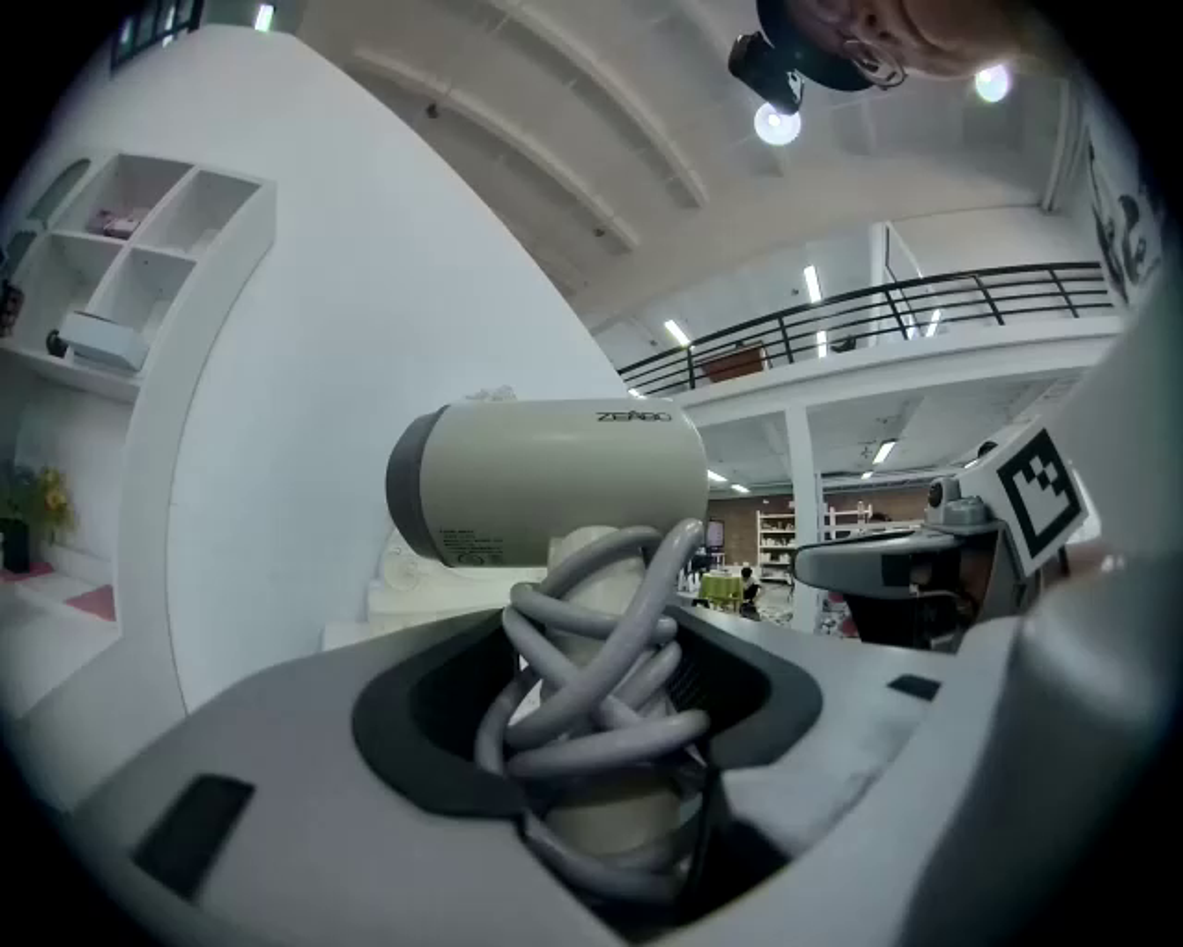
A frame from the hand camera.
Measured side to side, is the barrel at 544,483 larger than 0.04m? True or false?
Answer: true
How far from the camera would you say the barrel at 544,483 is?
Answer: roughly 9.7cm
